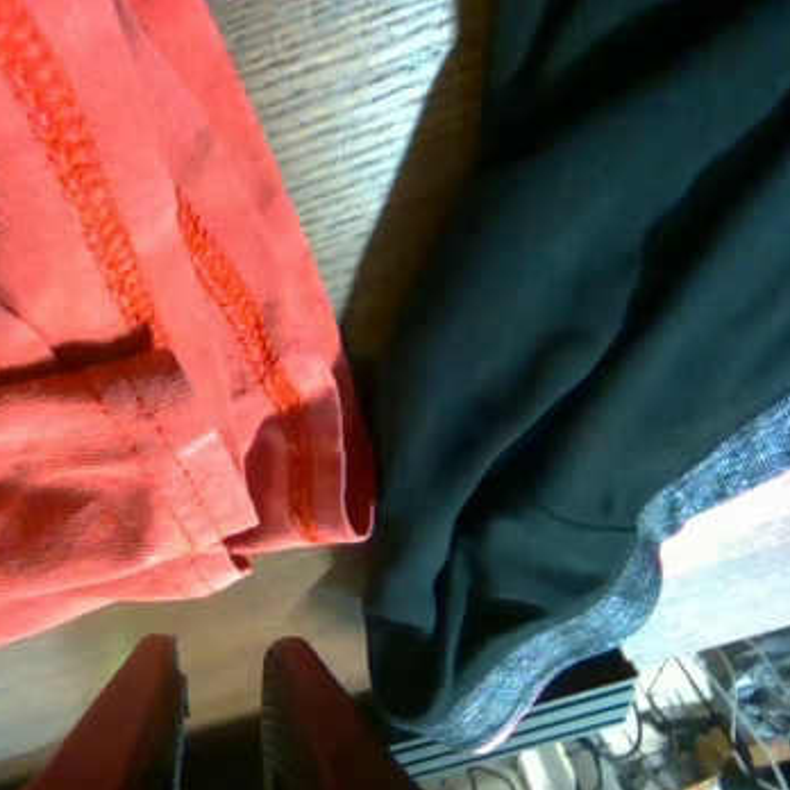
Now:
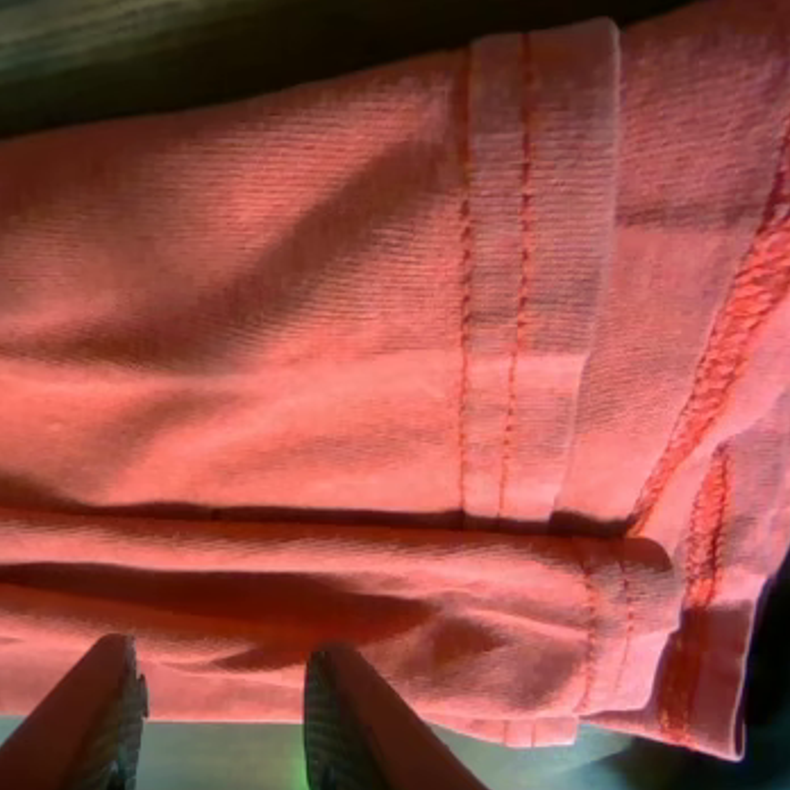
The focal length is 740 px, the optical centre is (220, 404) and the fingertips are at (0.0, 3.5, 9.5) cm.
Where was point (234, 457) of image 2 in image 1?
out of view
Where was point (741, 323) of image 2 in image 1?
[38, 76]
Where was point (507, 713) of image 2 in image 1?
[119, 570]
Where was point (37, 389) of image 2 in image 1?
out of view
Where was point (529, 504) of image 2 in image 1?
[12, 345]
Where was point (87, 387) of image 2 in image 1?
out of view
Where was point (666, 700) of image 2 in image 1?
[294, 505]
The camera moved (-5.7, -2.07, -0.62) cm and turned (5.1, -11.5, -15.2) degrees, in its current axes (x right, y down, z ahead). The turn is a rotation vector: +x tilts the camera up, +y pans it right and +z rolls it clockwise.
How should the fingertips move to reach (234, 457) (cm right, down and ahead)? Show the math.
In image 1: out of view, so can't triangulate
Depth ≈ 12.7 cm
Right of the camera = (x - centre x) × depth / focal length = (234 - 220) × 12.7 / 740 = 0.2 cm
Down from the camera = (y - centre y) × depth / focal length = (457 - 404) × 12.7 / 740 = 0.9 cm
From the fingertips = (right, down, depth) - fingertips = (0.2, 0.9, 12.7) - (0.0, 3.5, 9.5) = (0.2, -2.6, 3.2) cm
Between the fingers? no
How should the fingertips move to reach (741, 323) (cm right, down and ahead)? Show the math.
In image 1: (38, 76)
Lens distortion: small
Corrected for the turn = (38, 76) rotated by (-5.1, 11.5, 15.2) degrees = (270, 141)
Disparity in x = 270 - 741 = -471 px
Pixels from centre = 270 - 220 = 50 px
Depth = (focal length × move right - pixels from centre × move ahead) / disparity = (740 × (-5.7) - 50 × (-0.62)) / (-471) = (-4218 - (-31)) / (-471) = -4187 / (-471) = 8.9 cm
Right of the camera = (x - centre x) × depth / focal length = (741 - 220) × 8.9 / 740 = 6.3 cm
Down from the camera = (y - centre y) × depth / focal length = (323 - 404) × 8.9 / 740 = -1.0 cm
From the fingertips = (right, down, depth) - fingertips = (6.3, -1.0, 8.9) - (0.0, 3.5, 9.5) = (6.3, -4.5, -0.6) cm
Between the fingers? no
